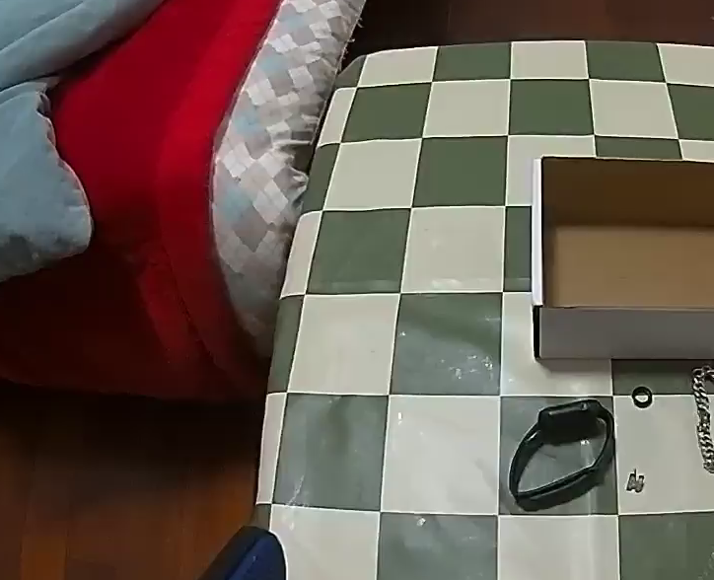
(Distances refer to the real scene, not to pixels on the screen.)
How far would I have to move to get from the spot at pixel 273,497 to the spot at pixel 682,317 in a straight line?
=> around 291 mm
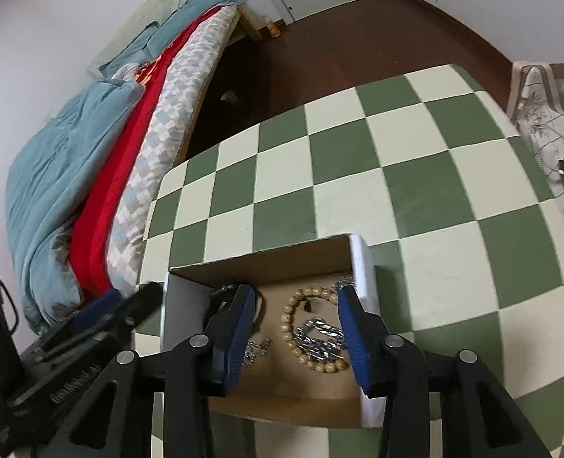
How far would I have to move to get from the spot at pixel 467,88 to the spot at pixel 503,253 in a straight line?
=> around 216 mm
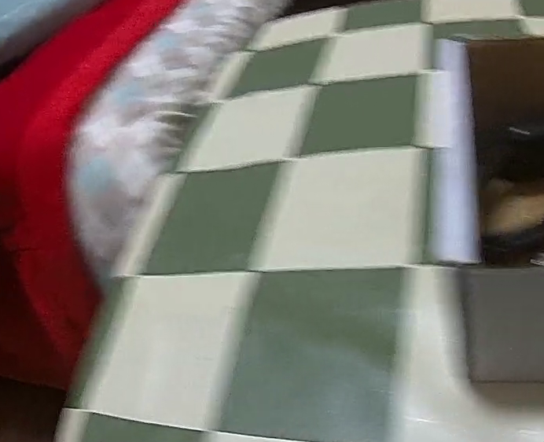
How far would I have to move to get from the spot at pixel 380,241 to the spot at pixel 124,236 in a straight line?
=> around 219 mm
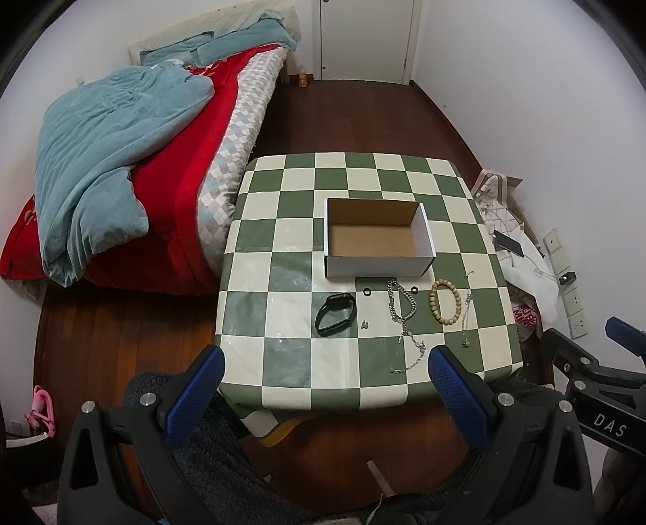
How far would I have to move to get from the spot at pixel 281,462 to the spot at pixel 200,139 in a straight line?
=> around 1028 mm
